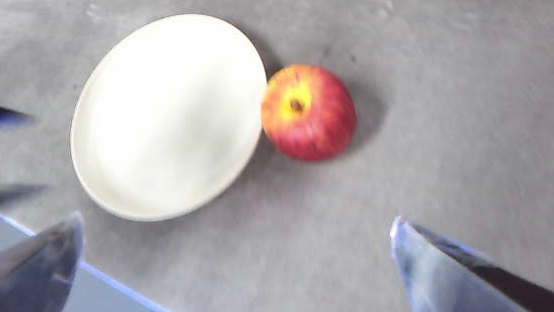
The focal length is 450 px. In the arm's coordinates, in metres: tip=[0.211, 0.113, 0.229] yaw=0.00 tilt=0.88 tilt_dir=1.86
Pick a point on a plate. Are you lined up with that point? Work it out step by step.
Plate: pixel (168, 113)
Spot straight below the gripper: (338, 310)
Error right in the image ≈ -0.148 m
Error up in the image ≈ 0.184 m
Image right, in the arm's axes = (cos(yaw), sin(yaw)) = (cos(0.00), sin(0.00)) = (1.000, 0.000)
Image up, in the arm's axes = (-sin(yaw), cos(yaw)) = (0.000, 1.000)
Move = error right × image right + error up × image up = -0.148 × (1.000, 0.000) + 0.184 × (0.000, 1.000) = (-0.148, 0.184) m
Target = tip + move = (0.211, 0.113) + (-0.148, 0.184) = (0.063, 0.297) m
Length of the move = √((-0.148)² + 0.184²) = 0.236 m
Lined up (within 0.02 m)? 0.236 ≥ 0.02, so no
